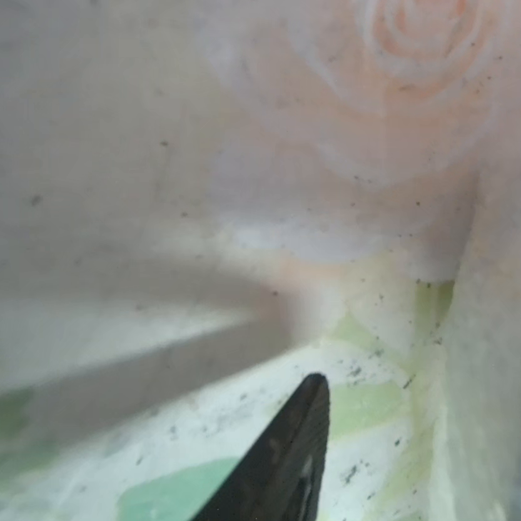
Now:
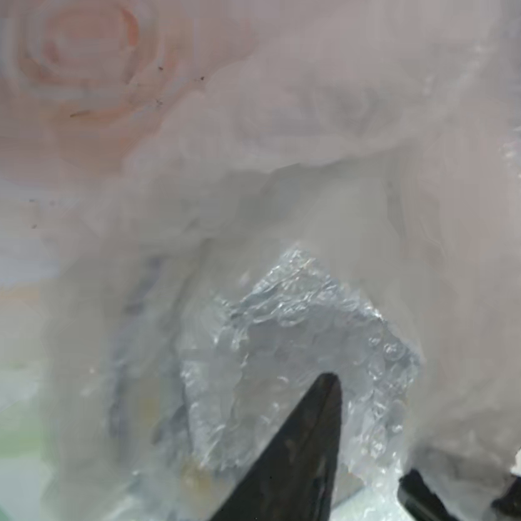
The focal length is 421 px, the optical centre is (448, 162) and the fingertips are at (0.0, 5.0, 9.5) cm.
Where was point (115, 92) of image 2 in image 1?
[435, 67]
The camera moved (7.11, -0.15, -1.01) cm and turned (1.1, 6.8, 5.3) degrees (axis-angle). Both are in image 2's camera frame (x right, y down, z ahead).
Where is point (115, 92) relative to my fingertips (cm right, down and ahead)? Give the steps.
Match in image 1: (435, 67)
Lens distortion: small
Without the rotation = (435, 67) rotated by (-1.1, -6.8, -5.3) degrees = (376, 78)
Parallax in x = 376 - 115 = 261 px
Pixels from centre = 376 - 448 = -72 px
Depth = (focal length × move right - pixels from centre × move ahead) / parallax = (421 × 7.11 - (-72) × (-1.01)) / 261 = (2993.31 - 72.72) / 261 = 2920.59 / 261 = 11.2 cm
Right of the camera ≈ -8.9 cm
Down from the camera ≈ -1.7 cm
Offset = (right, down, depth) - fingertips = (-8.9, -1.7, 11.2) - (0.0, 5.0, 9.5) = (-8.9, -6.7, 1.7) cm
Would closing now pinch that exact spot? no
